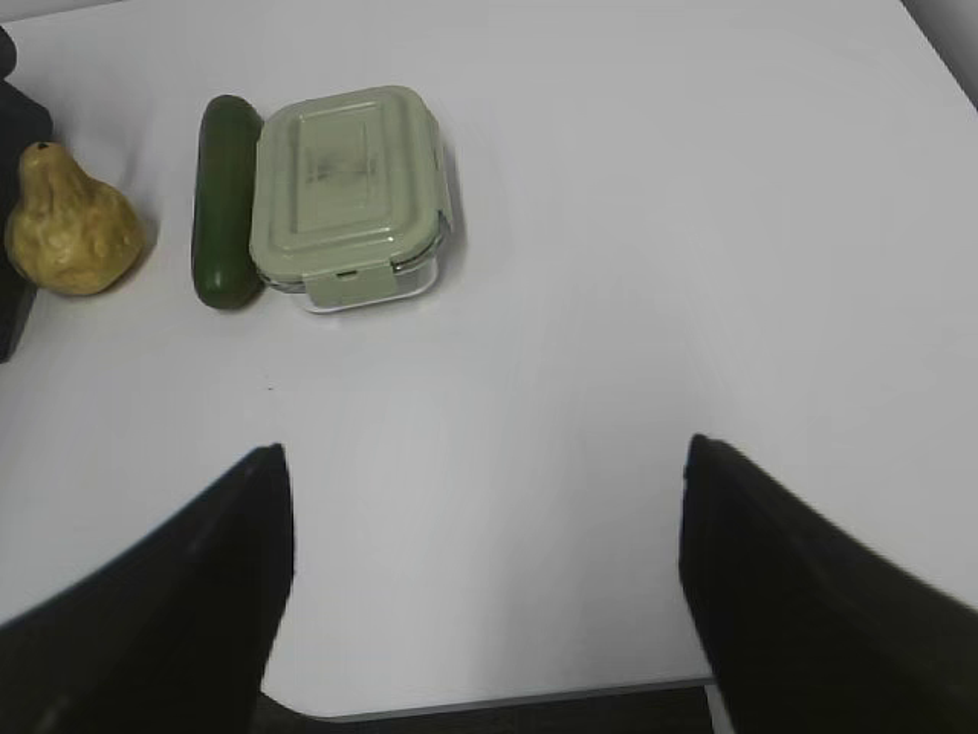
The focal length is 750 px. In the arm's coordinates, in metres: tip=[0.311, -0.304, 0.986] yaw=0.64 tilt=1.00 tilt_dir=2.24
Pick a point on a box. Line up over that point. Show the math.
Box: at (347, 196)
Spot straight below the gripper: (505, 696)
Offset right in the image ~ -0.075 m
Offset up in the image ~ 0.237 m
Image right, in the arm's axes = (cos(yaw), sin(yaw)) = (cos(0.64), sin(0.64)) = (0.802, 0.597)
Image up, in the arm's axes = (-sin(yaw), cos(yaw)) = (-0.597, 0.802)
Move = offset right * image right + offset up * image up = -0.075 * (0.802, 0.597) + 0.237 * (-0.597, 0.802) = (-0.202, 0.145) m
Goal = tip + move = (0.311, -0.304) + (-0.202, 0.145) = (0.109, -0.159) m
Distance to move = sqrt((-0.202)**2 + 0.145**2) = 0.249 m
Already lined up (within 0.02 m)? 0.249 >= 0.02, so no
